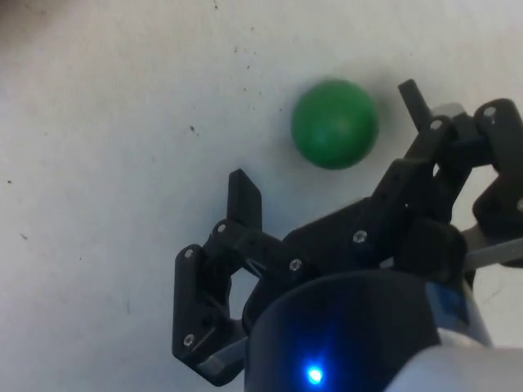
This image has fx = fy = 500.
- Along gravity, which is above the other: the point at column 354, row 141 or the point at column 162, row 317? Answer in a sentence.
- The point at column 354, row 141 is higher.
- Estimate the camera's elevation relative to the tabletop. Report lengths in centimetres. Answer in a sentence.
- It's 23.9 cm up.
